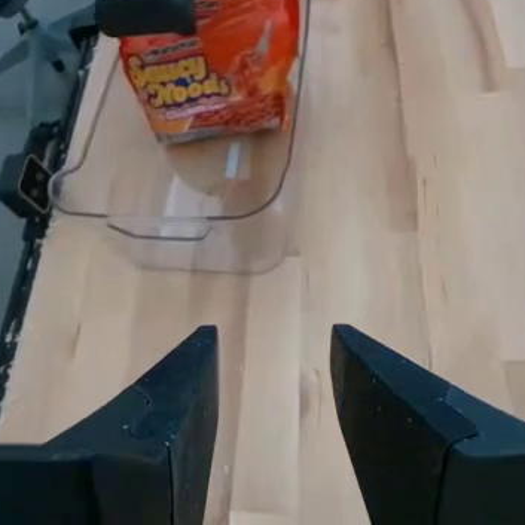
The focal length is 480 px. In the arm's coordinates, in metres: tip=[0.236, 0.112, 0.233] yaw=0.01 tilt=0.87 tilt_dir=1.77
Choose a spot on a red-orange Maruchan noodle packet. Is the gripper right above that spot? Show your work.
Red-orange Maruchan noodle packet: at (210, 84)
Going straight down, the gripper lands at: (328, 457)
Gap right in the image ≈ -0.070 m
Gap up in the image ≈ 0.286 m
Image right, in the arm's axes = (cos(yaw), sin(yaw)) = (cos(0.01), sin(0.01)) = (1.000, 0.010)
Image up, in the arm's axes = (-sin(yaw), cos(yaw)) = (-0.010, 1.000)
Move = gap right × image right + gap up × image up = -0.070 × (1.000, 0.010) + 0.286 × (-0.010, 1.000) = (-0.073, 0.285) m
Target = tip + move = (0.236, 0.112) + (-0.073, 0.285) = (0.163, 0.397) m
Length of the move = √((-0.073)² + 0.285²) = 0.294 m
Lined up (within 0.02 m)? 0.294 ≥ 0.02, so no
